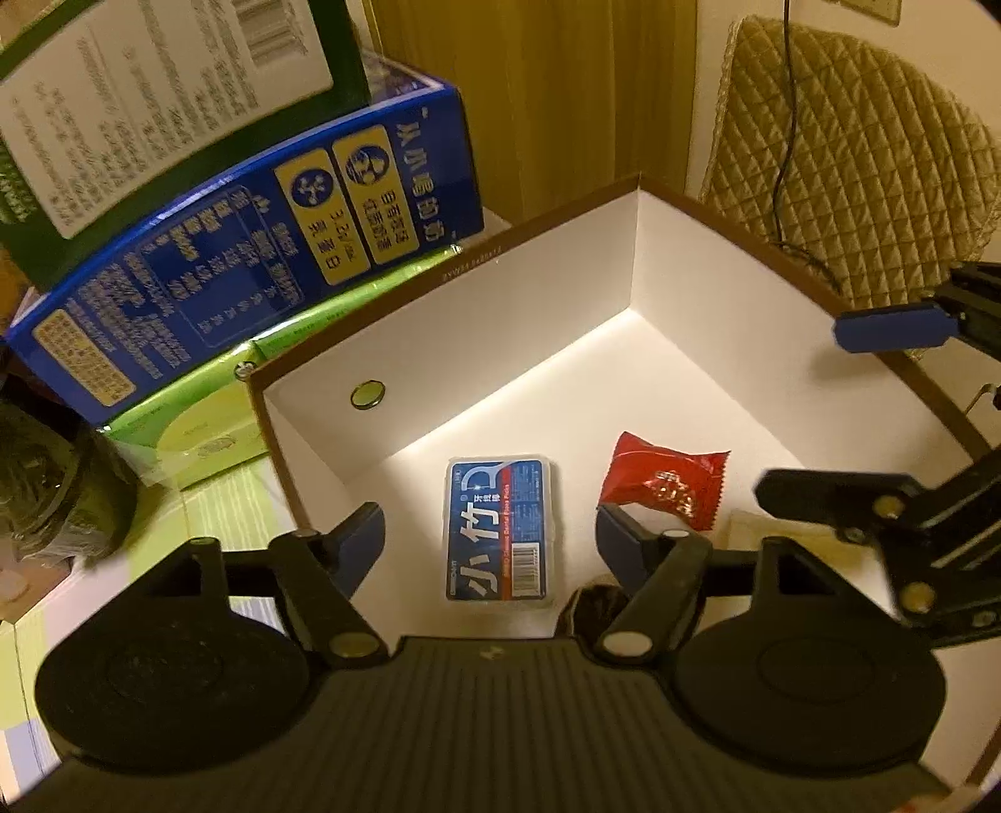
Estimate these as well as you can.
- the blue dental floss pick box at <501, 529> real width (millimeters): 51
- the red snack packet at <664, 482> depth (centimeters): 23.4
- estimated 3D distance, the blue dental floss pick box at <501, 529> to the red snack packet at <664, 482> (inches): 3.5
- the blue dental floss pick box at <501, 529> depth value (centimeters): 22.7
